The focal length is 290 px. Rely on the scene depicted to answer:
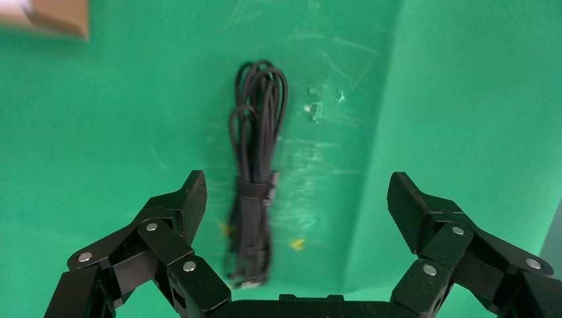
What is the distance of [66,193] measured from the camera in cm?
23.9

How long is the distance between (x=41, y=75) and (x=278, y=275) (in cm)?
25.2

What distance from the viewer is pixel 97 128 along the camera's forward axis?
0.744 feet

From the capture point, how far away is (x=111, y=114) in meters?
0.224

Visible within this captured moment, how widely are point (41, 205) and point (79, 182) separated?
41 mm

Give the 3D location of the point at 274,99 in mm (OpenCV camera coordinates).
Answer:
(-6, -47, 213)

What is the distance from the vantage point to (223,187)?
240 millimetres

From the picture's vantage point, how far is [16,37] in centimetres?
21.1

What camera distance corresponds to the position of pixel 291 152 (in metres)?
0.239

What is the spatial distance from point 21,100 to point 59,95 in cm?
3.0

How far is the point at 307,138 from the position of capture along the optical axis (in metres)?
0.235

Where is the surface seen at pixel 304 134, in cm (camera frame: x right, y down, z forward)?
(1.8, -2.3, 23.4)

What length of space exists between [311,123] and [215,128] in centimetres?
7.7

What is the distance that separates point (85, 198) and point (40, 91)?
9.0 cm

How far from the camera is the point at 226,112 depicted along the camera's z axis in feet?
0.733

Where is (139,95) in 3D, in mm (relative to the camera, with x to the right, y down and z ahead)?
(-109, -51, 221)

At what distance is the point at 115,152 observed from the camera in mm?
231

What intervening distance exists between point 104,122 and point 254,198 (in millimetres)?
132
